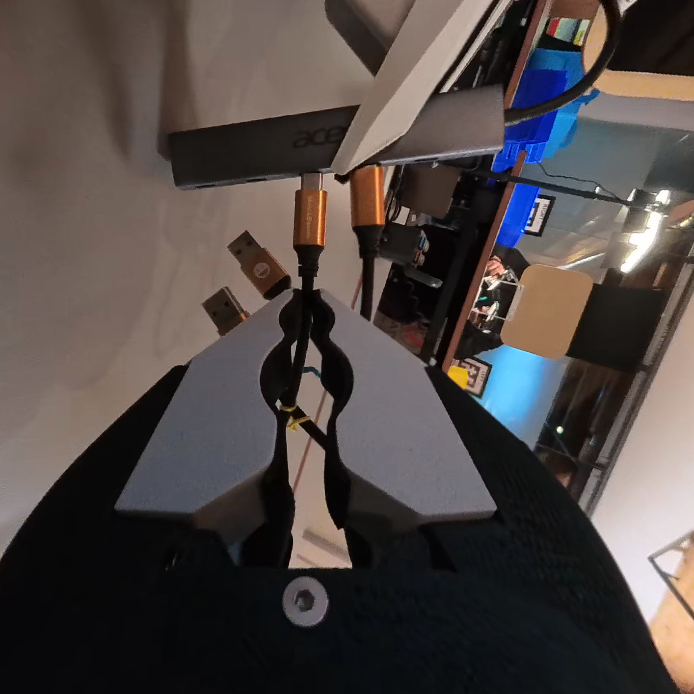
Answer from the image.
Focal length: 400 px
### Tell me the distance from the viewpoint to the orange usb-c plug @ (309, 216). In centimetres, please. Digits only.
14.1

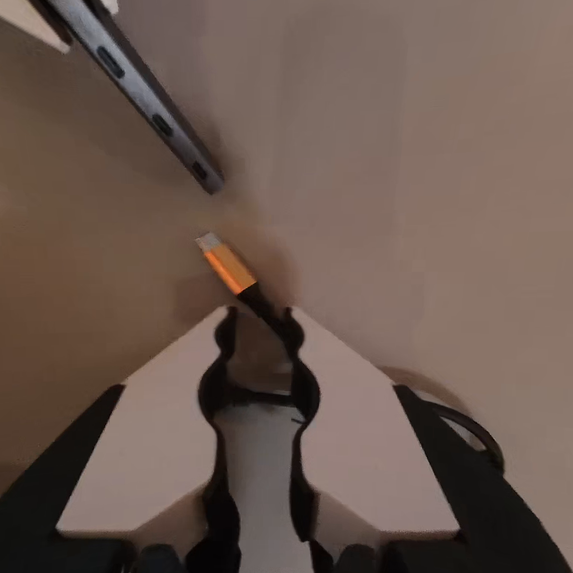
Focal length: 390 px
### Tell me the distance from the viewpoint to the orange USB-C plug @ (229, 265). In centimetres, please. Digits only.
14.9

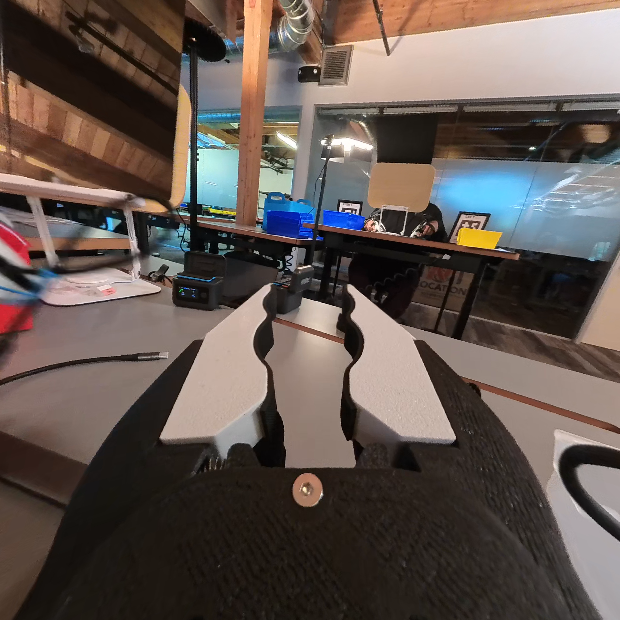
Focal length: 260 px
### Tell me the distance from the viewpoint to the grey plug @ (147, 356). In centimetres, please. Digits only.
29.0

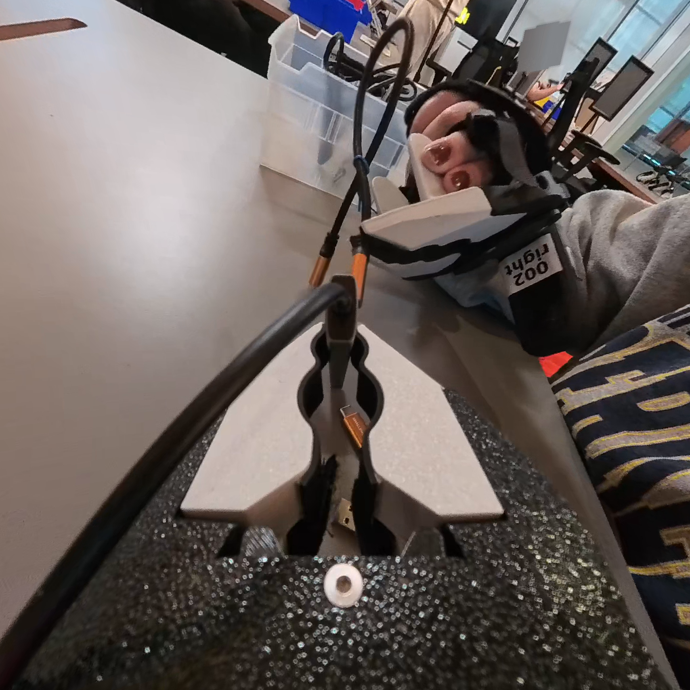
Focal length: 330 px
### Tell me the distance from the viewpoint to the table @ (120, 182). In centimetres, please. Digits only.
25.4

